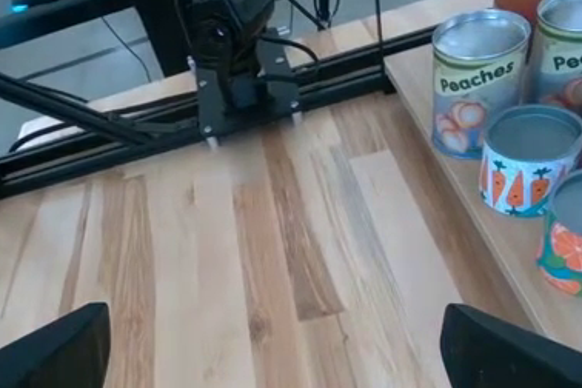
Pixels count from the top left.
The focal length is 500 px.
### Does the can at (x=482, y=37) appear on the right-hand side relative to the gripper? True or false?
true

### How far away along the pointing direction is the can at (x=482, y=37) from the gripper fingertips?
around 31 cm

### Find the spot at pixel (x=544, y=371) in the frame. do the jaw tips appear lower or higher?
higher

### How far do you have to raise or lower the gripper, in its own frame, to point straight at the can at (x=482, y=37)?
up 7 cm

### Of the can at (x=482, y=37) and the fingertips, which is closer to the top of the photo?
the can at (x=482, y=37)

